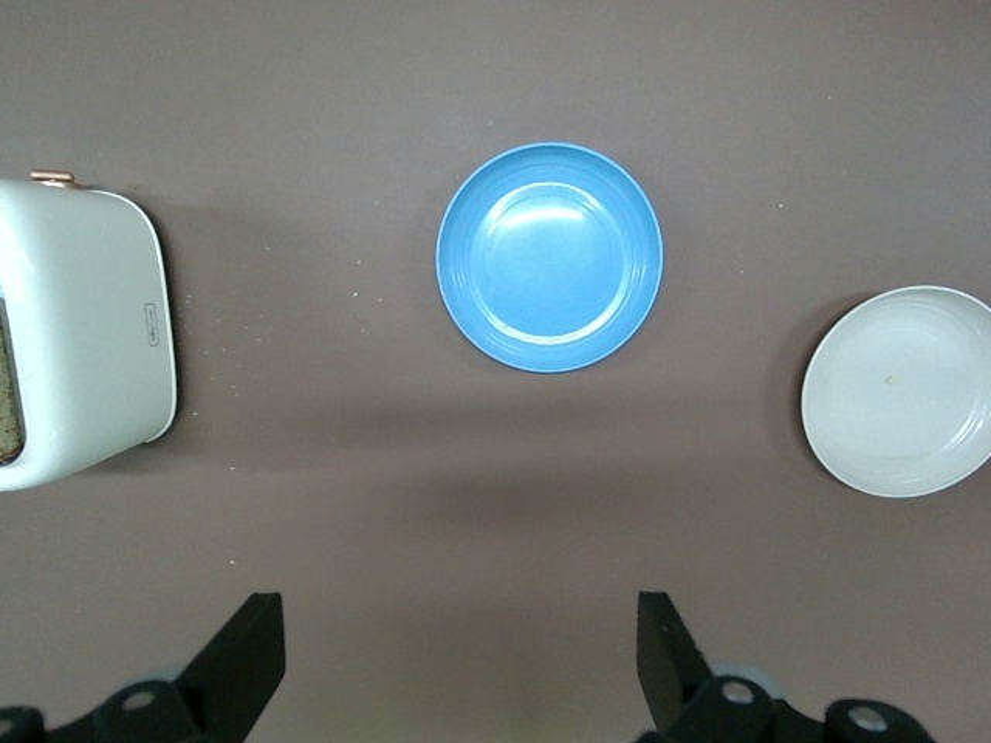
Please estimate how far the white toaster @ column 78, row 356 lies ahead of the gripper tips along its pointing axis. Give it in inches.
The white toaster @ column 78, row 356 is 10.8 in ahead.
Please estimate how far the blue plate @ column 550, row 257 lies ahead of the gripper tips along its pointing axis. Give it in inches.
The blue plate @ column 550, row 257 is 15.4 in ahead.
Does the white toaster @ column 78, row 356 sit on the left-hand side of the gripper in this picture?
Yep
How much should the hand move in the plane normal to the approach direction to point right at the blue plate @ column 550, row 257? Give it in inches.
The alignment correction needed for the blue plate @ column 550, row 257 in the tool frame is 2.2 in to the right and 5.4 in up.
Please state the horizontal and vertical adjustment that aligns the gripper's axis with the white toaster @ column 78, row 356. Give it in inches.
Aligning the claw with the white toaster @ column 78, row 356 in the end effector's frame takes 11.8 in to the left and 2.1 in up.
